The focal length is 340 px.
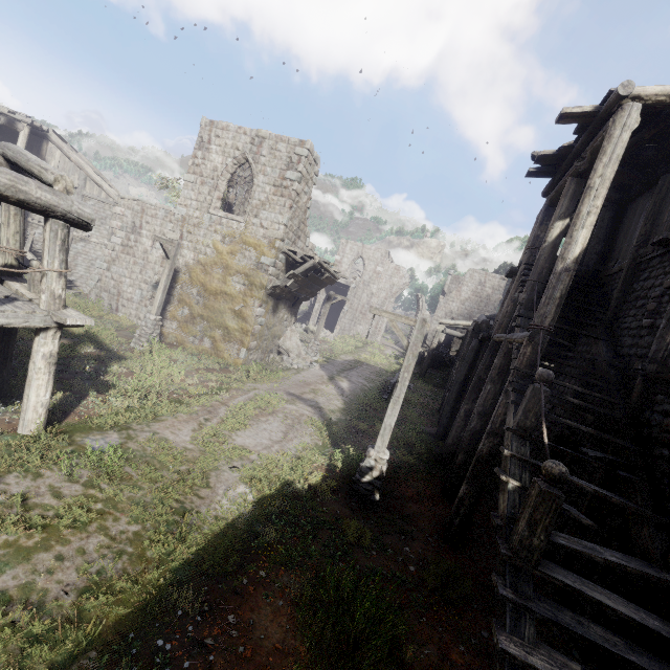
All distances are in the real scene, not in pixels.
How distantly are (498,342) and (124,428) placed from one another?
11.5 meters

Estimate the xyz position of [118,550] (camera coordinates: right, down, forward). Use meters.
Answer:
(-3.14, 3.12, 4.86)

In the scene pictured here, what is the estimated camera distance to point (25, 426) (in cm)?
689

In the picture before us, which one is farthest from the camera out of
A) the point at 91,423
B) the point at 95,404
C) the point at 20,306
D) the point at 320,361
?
the point at 320,361

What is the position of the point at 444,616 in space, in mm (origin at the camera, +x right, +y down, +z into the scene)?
(1839, 4726, 5633)

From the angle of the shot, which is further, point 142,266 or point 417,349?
point 142,266

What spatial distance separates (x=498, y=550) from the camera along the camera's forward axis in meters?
4.46

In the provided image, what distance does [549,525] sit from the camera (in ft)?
13.8

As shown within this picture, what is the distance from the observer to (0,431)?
6863mm

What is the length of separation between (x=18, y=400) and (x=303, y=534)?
791 cm

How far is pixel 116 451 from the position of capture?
22.4 ft

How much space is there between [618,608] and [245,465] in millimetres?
6865

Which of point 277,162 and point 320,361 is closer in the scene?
point 277,162

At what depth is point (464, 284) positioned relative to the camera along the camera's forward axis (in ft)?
121

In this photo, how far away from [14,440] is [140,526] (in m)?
3.42

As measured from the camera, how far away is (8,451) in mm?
6191

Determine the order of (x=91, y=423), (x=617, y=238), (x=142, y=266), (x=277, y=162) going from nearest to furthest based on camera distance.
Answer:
(x=91, y=423) → (x=617, y=238) → (x=277, y=162) → (x=142, y=266)

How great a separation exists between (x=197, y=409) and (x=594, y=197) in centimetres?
1145

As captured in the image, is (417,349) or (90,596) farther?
(417,349)

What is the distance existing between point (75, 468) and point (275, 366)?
38.9 ft

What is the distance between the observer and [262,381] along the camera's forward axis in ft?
48.0

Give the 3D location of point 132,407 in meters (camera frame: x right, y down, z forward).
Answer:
(-5.72, 2.05, 9.45)

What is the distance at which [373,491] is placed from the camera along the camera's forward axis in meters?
8.32
